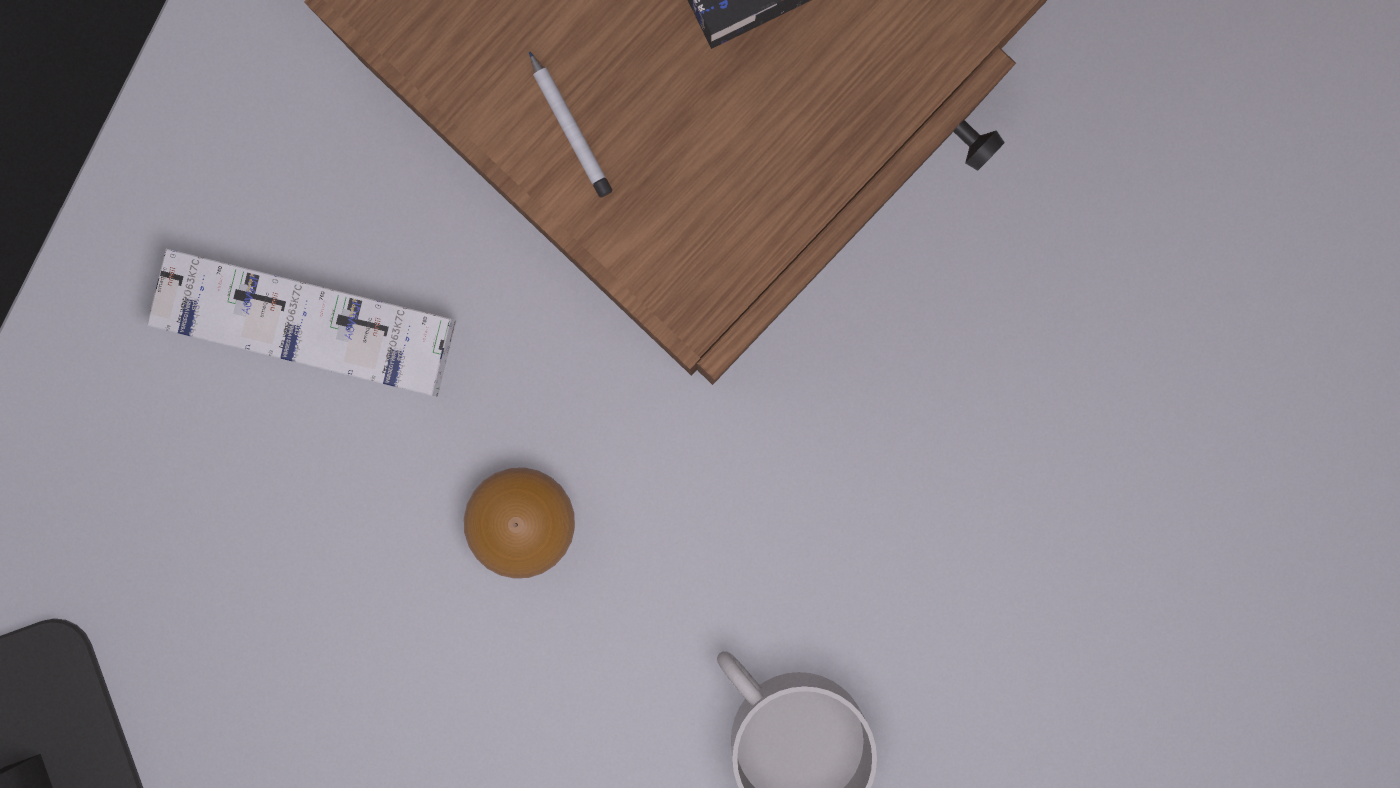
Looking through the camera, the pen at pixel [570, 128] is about 1.52 meters away.
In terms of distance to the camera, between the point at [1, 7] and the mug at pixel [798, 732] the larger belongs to the point at [1, 7].
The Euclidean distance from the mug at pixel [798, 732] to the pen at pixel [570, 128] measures 0.48 meters.
